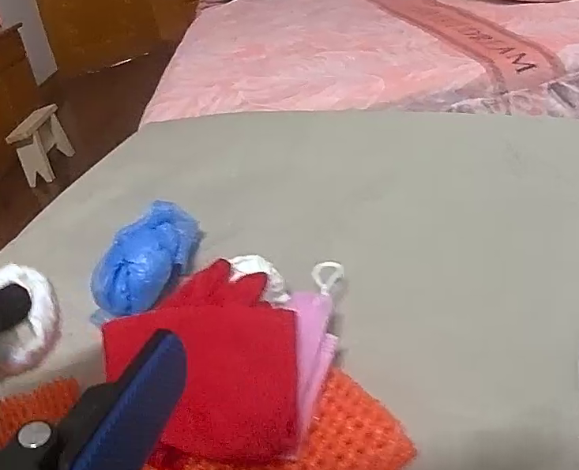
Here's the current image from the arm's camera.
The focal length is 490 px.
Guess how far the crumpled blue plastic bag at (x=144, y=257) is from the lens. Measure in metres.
around 0.315 metres

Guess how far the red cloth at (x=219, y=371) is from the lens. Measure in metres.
around 0.210 metres

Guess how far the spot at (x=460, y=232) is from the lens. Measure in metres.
around 0.304 metres

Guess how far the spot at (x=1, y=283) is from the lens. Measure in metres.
around 0.206 metres

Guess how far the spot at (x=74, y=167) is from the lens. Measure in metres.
around 2.067 metres

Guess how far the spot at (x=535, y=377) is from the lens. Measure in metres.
around 0.206 metres

